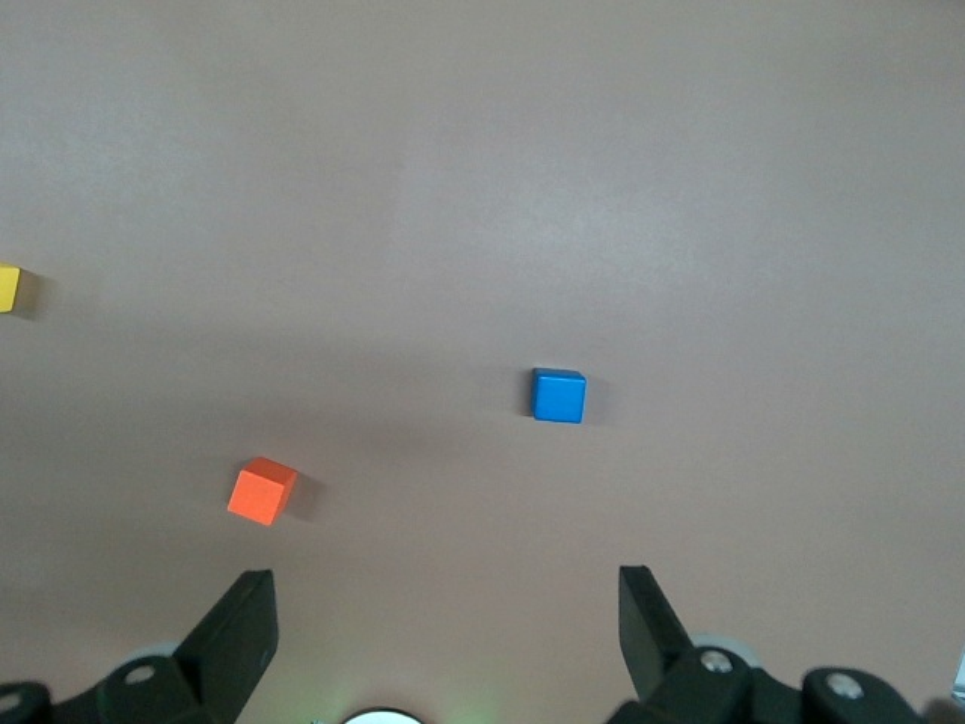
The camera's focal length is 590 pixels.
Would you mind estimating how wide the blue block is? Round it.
2 in.
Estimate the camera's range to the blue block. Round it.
24 in.
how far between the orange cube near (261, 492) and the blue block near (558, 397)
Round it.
13 in.
